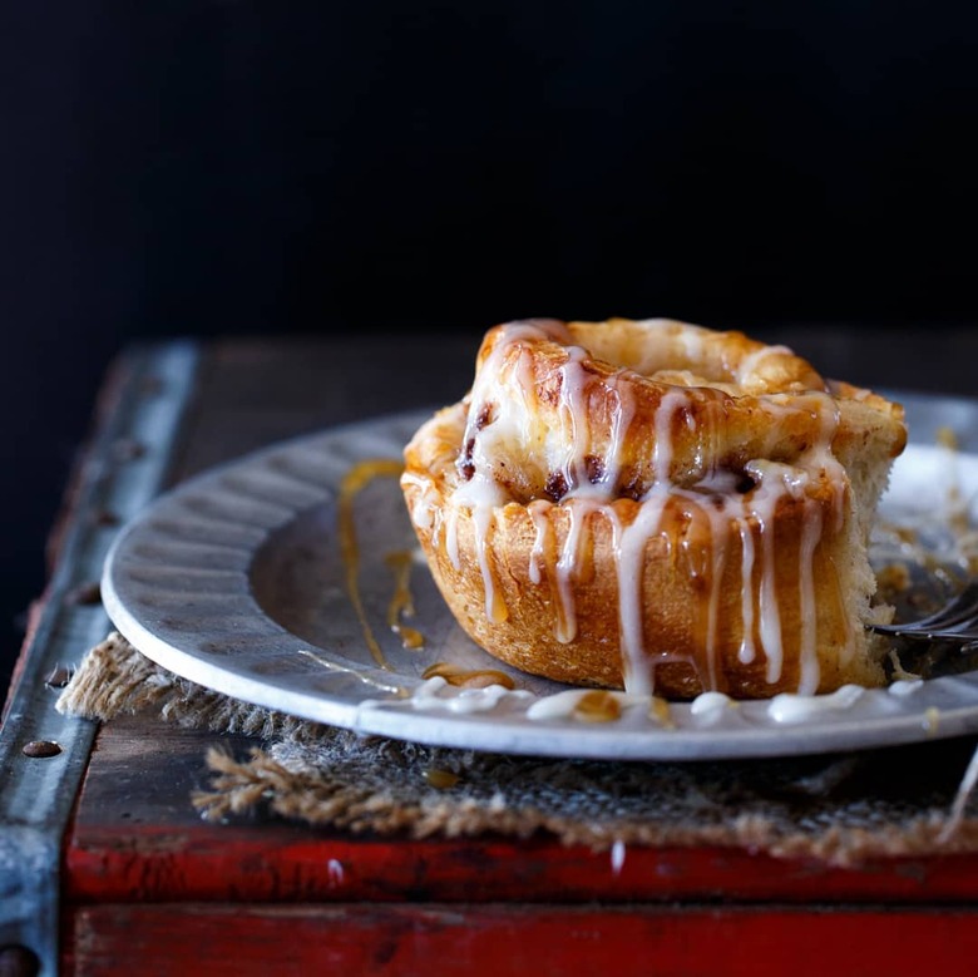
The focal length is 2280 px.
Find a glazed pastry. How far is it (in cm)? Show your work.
Pixel: (657, 511)
Opposite edges: (405, 458), (864, 552)
Size in pixels = √((864 - 405)² + (552 - 458)²) = 469 px
True size ≈ 7.7 cm
Depth = focal length · true size / size in pixels = 2280 · 7.7 / 469 = 37.4 cm
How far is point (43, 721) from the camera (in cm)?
38.0
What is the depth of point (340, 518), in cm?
46.9
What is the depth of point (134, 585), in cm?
40.3
